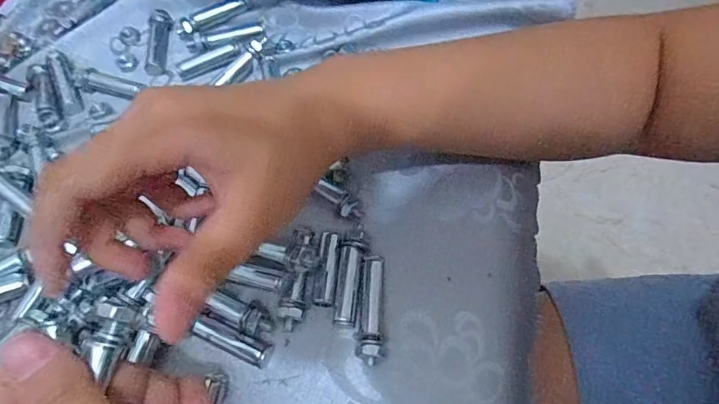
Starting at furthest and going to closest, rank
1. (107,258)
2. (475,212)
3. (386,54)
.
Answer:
(475,212)
(386,54)
(107,258)

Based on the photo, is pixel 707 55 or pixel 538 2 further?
pixel 538 2

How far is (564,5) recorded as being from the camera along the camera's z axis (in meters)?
0.309

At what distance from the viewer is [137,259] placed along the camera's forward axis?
0.626 ft

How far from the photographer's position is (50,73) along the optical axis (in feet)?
1.068

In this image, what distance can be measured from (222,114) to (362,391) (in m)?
0.144

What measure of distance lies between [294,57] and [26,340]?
0.761 feet

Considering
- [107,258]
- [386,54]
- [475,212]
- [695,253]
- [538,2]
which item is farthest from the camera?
[695,253]

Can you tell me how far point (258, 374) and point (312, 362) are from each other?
0.089 feet

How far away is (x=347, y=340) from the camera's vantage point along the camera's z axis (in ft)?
0.776

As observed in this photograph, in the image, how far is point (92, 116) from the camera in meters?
0.314

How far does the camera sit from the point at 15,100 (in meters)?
0.322

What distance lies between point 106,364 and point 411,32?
0.261 metres

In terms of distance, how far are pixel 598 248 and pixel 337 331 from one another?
992mm

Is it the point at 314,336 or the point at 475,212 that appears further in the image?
the point at 475,212

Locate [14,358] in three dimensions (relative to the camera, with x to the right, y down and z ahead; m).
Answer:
(-0.106, 0.048, 0.144)

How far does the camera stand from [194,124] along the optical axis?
161 mm

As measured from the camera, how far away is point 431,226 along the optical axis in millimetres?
261

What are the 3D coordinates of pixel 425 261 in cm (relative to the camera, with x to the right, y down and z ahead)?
(3.5, 3.2, 25.3)

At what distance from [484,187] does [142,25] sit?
27.5cm

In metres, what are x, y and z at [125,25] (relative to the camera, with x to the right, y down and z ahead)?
(-0.174, -0.131, 0.351)

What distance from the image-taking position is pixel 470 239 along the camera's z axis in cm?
25.6
